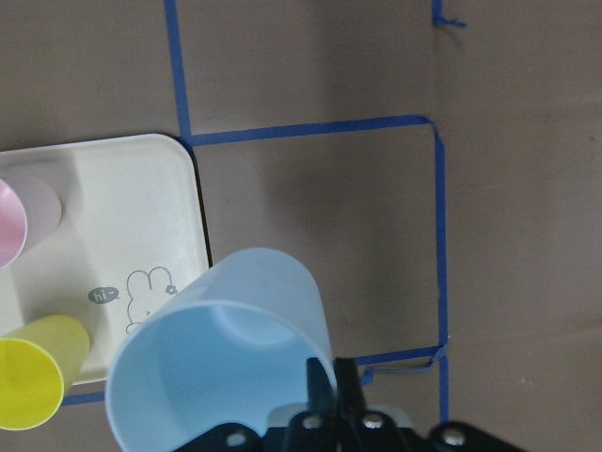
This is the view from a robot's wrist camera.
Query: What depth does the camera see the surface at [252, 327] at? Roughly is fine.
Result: It's 21 centimetres away.
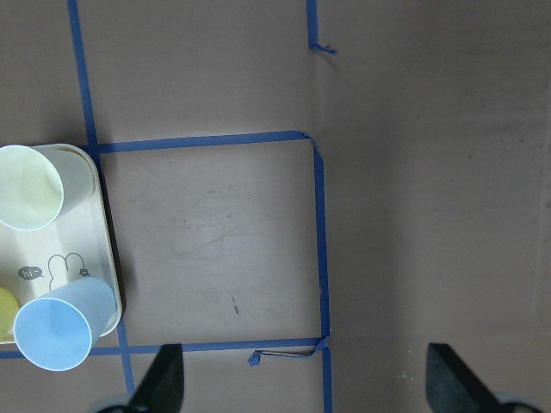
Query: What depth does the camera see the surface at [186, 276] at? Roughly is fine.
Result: It's 46 centimetres away.
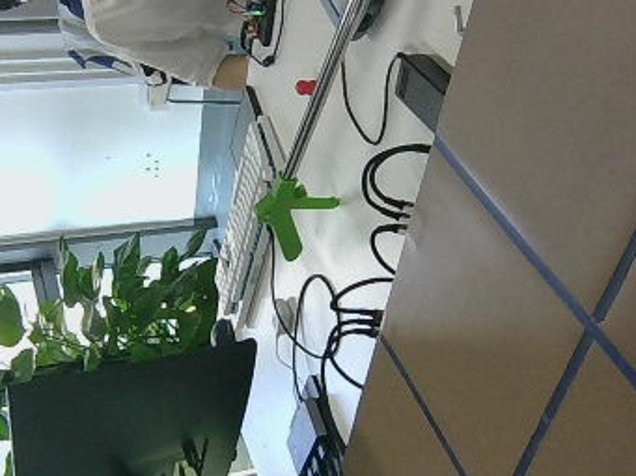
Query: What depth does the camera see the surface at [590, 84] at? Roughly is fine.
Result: It's 58 centimetres away.
